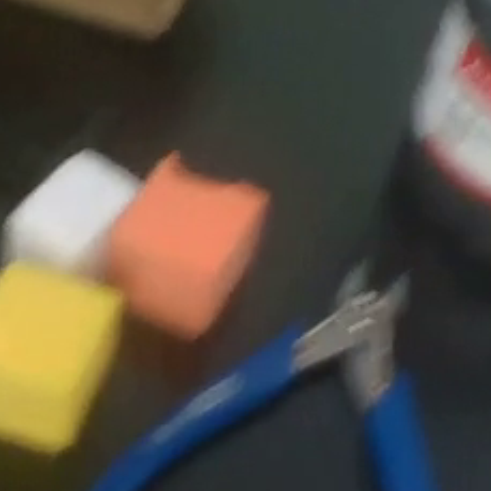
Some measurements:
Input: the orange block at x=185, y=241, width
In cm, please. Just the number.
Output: 4.3
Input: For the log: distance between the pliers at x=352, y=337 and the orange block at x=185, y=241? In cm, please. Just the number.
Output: 6.5
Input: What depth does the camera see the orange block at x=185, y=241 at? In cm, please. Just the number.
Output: 39.4
